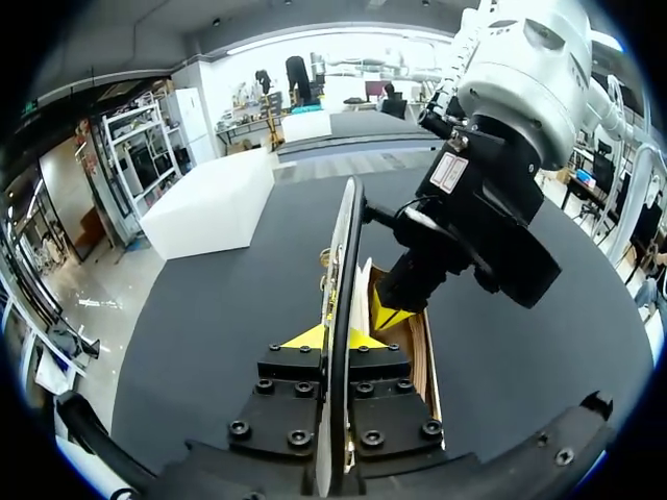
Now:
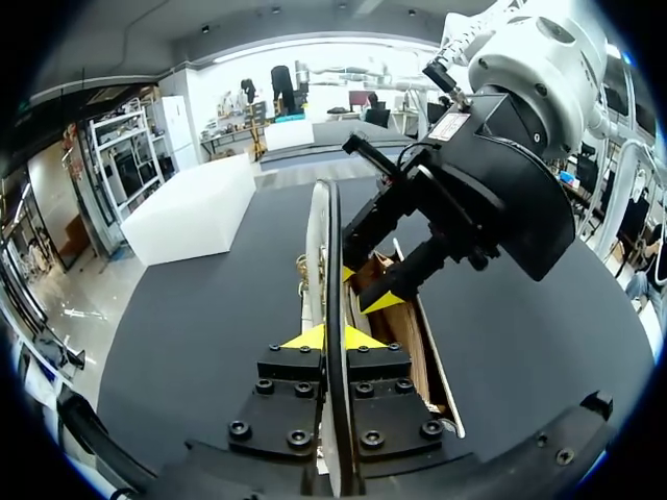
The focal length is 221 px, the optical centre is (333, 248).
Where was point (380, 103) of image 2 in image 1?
[397, 94]
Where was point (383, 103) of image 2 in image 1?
[399, 94]
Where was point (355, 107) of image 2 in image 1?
[372, 97]
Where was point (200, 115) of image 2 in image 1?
[215, 106]
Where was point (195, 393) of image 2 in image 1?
[215, 385]
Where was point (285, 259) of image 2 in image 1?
[305, 254]
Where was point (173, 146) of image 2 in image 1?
[188, 137]
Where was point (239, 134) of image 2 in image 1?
[255, 125]
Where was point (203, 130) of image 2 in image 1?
[219, 121]
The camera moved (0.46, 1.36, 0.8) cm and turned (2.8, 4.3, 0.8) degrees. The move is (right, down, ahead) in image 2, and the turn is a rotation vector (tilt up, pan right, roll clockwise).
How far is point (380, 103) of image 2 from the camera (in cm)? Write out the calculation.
Same point in image 1: (397, 94)
Lens distortion: too large to triangulate
Estimated depth: about 337.2 cm
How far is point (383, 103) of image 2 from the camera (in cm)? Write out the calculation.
Same point in image 1: (399, 94)
Lens distortion: too large to triangulate
Estimated depth: about 336.9 cm
